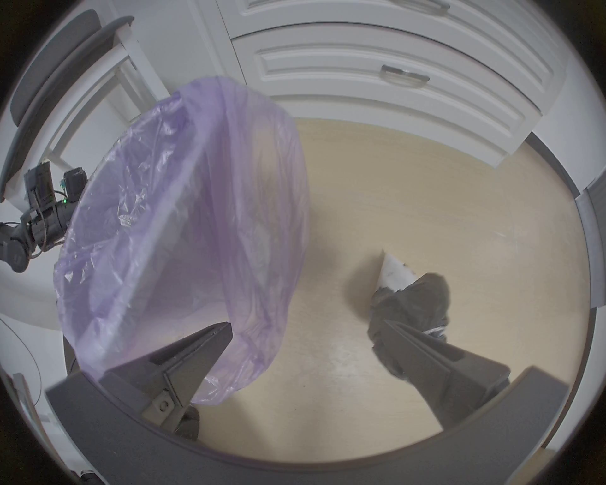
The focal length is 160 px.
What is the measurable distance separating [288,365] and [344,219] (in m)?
0.274

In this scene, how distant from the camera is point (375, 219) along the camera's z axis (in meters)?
0.294

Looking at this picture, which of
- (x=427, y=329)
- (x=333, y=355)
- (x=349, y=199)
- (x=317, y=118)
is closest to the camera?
(x=427, y=329)

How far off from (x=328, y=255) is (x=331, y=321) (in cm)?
11.1

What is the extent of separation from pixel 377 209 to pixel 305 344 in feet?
0.907

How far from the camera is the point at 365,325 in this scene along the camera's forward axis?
9.30 inches

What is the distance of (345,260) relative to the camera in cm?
27.7

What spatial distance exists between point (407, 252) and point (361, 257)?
0.291 ft

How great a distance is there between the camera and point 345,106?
0.355 meters

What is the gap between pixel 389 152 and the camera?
1.136 feet

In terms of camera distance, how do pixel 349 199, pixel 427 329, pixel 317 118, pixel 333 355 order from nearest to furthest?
pixel 427 329, pixel 333 355, pixel 349 199, pixel 317 118

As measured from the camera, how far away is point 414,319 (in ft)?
0.354

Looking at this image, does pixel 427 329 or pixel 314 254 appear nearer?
pixel 427 329

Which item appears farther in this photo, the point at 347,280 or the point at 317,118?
the point at 317,118

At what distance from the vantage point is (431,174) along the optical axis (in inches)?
12.34

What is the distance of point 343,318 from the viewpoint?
0.245 metres

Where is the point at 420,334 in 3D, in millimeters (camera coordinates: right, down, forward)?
(59, 46, 64)

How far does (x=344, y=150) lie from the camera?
0.361m

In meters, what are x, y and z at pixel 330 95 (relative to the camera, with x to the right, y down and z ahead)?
(0.071, -0.381, 0.333)

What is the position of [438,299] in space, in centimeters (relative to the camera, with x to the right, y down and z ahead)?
(11.0, 4.6, 10.5)

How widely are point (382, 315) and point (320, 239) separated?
0.176 m

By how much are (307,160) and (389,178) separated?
0.193 metres
